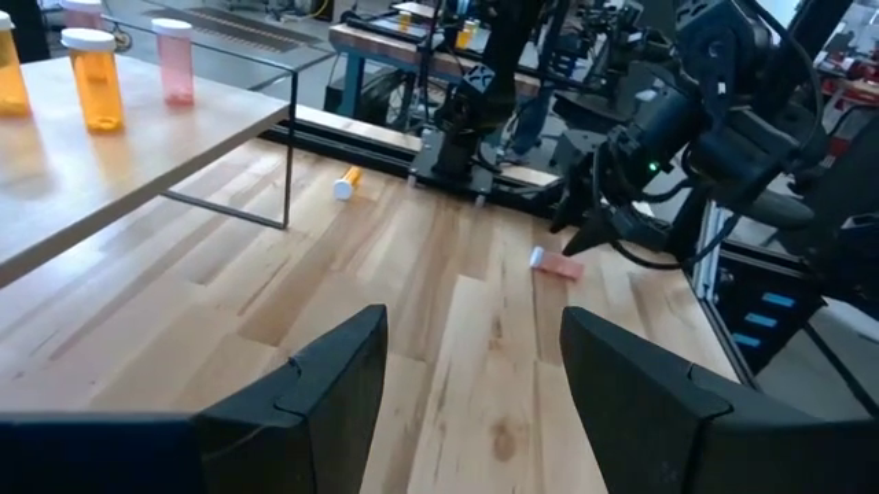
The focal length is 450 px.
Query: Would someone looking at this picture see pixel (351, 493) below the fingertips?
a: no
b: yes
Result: b
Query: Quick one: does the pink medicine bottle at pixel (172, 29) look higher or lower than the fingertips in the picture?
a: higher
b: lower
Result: a
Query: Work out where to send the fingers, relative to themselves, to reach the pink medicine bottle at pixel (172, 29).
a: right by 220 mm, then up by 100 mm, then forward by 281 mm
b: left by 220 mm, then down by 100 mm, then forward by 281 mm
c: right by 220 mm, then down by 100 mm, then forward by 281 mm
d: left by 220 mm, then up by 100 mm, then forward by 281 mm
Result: d
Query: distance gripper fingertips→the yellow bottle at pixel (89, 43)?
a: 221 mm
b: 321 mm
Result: b
